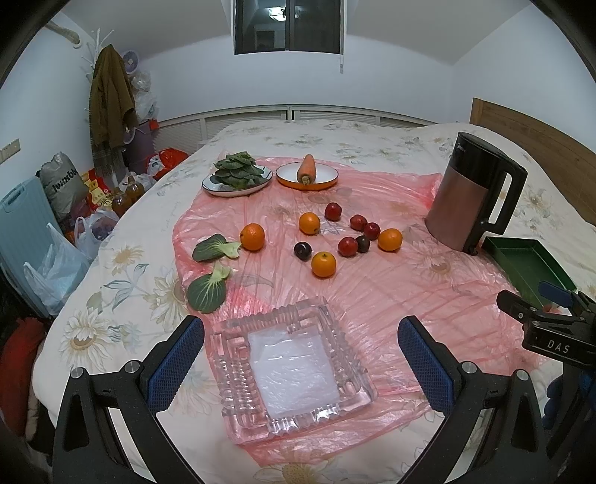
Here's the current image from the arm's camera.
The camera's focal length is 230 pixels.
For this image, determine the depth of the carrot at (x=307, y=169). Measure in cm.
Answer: About 55.6 centimetres.
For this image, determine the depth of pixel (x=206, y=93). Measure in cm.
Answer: About 155.6 centimetres.
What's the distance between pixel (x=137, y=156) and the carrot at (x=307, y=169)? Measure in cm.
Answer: About 186.5 centimetres.
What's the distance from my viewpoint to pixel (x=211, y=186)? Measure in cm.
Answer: About 55.2 centimetres.
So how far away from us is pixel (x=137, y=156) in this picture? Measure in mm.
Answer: About 1530 millimetres.
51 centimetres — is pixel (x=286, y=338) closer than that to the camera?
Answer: Yes.
